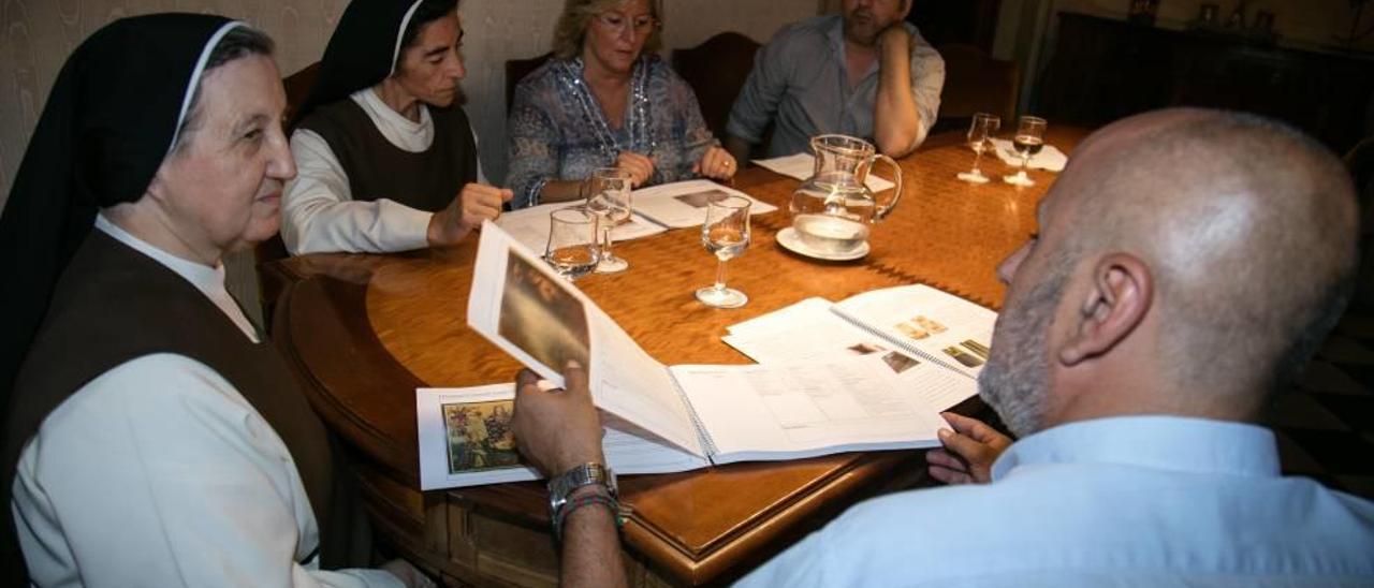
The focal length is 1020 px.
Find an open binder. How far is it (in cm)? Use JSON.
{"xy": [681, 392], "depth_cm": 105.9}
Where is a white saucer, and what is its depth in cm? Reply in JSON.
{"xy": [808, 251], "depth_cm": 148.6}
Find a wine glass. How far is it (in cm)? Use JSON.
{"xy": [725, 248], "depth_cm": 131.8}
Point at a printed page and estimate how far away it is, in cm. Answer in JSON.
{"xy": [492, 444], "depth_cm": 98.6}
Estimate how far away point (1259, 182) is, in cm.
73.6
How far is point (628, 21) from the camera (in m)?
1.982
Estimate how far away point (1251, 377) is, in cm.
75.1
